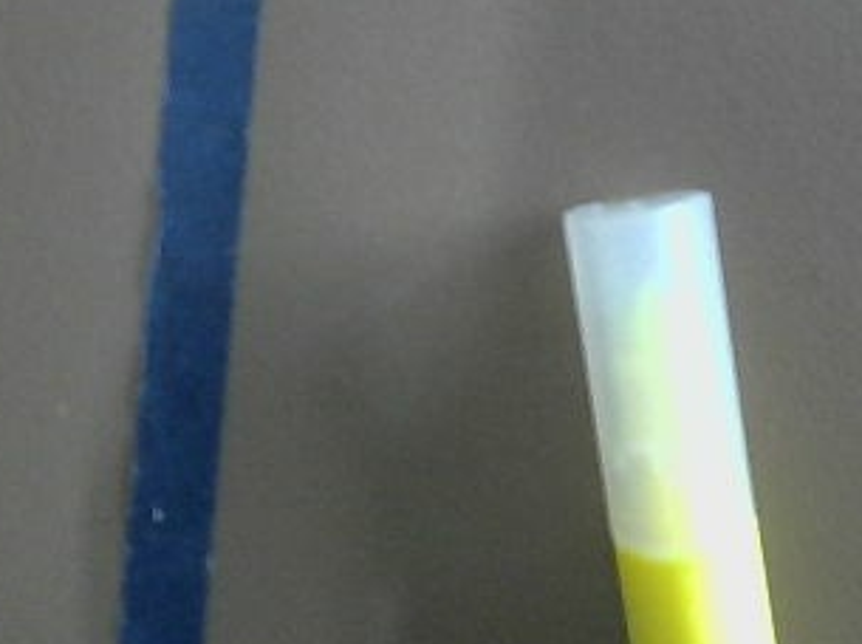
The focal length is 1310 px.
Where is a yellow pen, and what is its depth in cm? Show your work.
Position in the image: (642, 252)
Opposite edges: (615, 536), (752, 516)
Size in the image = sqrt((752 - 615)**2 + (536 - 516)**2) = 138 px
Physical size ~ 1.4 cm
Distance = focal length * physical size / size in the image = 1310 * 1.4 / 138 = 13.3 cm
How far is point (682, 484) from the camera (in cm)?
13.2
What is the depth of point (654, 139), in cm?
14.3
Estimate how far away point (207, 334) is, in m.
0.15
